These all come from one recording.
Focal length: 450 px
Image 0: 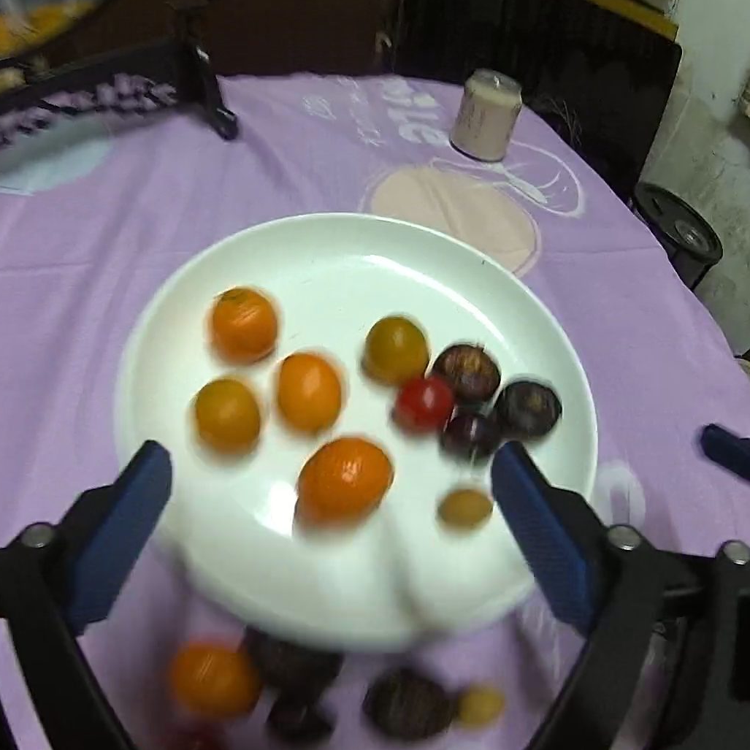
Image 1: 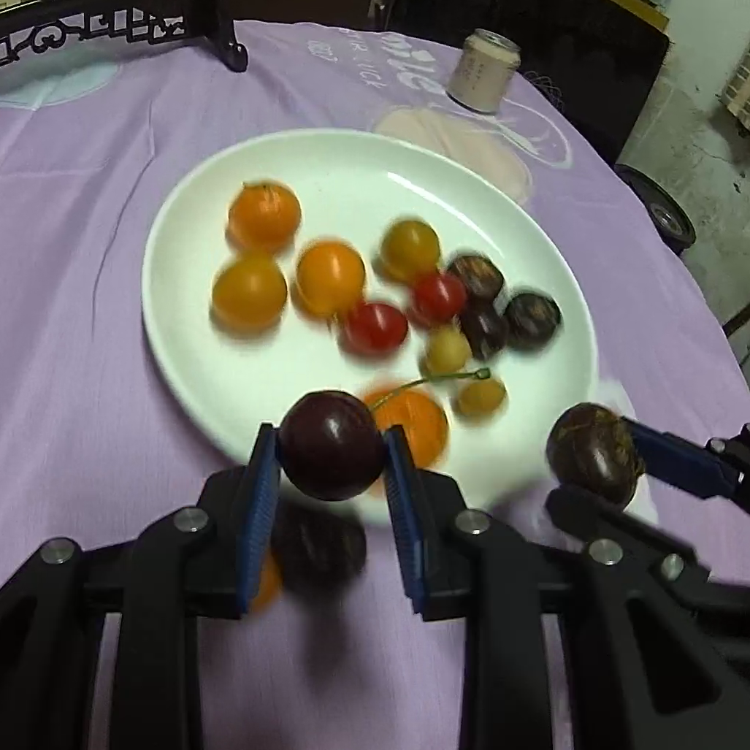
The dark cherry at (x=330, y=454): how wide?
Roughly 1.0 inches.
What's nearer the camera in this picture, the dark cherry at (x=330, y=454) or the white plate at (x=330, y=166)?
The dark cherry.
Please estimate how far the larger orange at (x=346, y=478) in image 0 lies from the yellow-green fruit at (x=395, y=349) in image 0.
Roughly 3.5 inches.
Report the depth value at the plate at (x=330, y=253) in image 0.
Roughly 11.8 inches.
